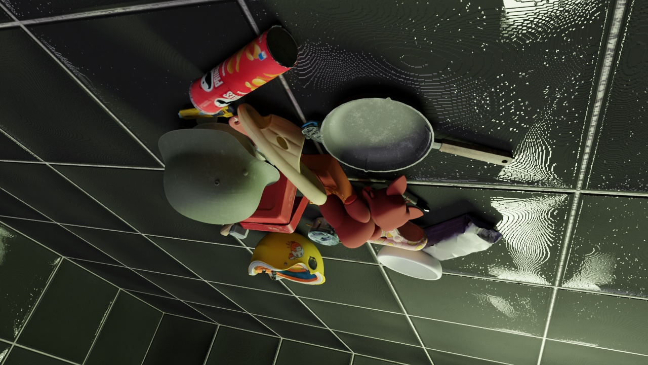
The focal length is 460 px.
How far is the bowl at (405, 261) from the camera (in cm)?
126.0
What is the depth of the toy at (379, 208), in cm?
102.6
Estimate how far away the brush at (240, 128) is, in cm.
97.2
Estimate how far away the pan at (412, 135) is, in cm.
84.5
